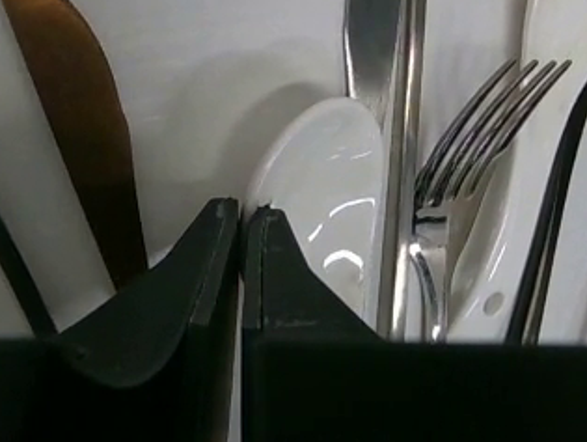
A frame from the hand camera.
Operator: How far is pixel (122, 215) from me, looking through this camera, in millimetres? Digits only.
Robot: 145
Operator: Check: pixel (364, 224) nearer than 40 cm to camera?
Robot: Yes
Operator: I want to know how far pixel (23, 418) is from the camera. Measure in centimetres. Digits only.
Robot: 3.9
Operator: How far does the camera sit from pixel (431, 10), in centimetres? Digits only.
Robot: 17.6
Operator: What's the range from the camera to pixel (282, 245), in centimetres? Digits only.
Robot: 11.8
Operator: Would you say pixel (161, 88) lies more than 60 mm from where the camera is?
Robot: Yes
